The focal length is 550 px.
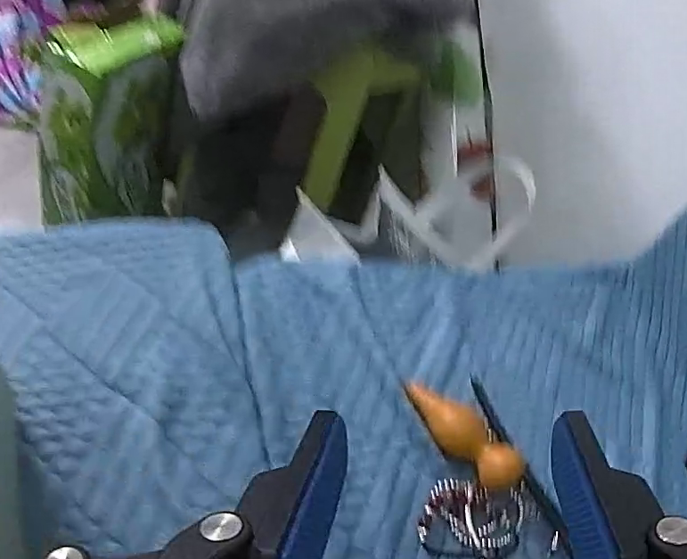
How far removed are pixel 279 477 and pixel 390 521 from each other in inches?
7.44

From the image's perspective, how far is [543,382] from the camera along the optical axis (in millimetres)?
366

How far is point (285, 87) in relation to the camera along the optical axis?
0.576m

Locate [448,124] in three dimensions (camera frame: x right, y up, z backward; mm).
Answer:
(143, 219, -741)

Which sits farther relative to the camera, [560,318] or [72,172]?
[72,172]

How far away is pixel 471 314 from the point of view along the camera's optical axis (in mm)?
386

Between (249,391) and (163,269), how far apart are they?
0.097 meters

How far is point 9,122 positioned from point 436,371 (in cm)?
101.9

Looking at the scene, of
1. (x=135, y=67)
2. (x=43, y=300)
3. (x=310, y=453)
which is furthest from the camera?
(x=135, y=67)

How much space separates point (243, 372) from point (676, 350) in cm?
36.1

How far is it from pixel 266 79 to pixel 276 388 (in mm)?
390

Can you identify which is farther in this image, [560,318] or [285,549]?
[560,318]

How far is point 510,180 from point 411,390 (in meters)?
0.522

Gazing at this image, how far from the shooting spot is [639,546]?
0.223ft

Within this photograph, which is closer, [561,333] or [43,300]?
[43,300]

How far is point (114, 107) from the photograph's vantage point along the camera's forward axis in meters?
0.623

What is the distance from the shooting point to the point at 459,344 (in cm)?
36.1

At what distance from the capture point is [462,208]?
2.341 ft

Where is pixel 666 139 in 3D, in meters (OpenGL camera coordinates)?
(0.345, 0.156, -0.508)

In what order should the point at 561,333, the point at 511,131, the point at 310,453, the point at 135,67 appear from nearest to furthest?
the point at 310,453
the point at 561,333
the point at 135,67
the point at 511,131

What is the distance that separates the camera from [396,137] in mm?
815

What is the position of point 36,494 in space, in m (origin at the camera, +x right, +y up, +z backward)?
(-0.152, -0.099, -0.220)

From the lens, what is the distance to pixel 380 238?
25.70 inches
